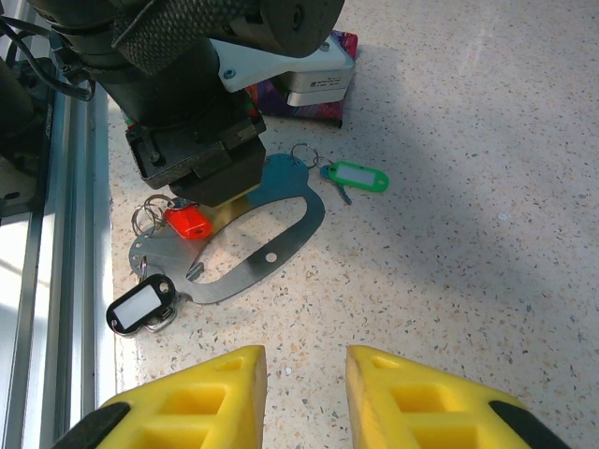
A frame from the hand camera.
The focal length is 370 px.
If we keep only the pixel columns to the right of the green tag @ x=355, y=177's center, is the red key @ x=188, y=224's center kept? Return JSON. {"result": "no"}
If the black tag @ x=141, y=303 and the green tag @ x=355, y=177 traded places in a tray, with the black tag @ x=141, y=303 moving to where the green tag @ x=355, y=177 is, which way in the image would the black tag @ x=141, y=303 move, left or right? Return JSON. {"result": "right"}
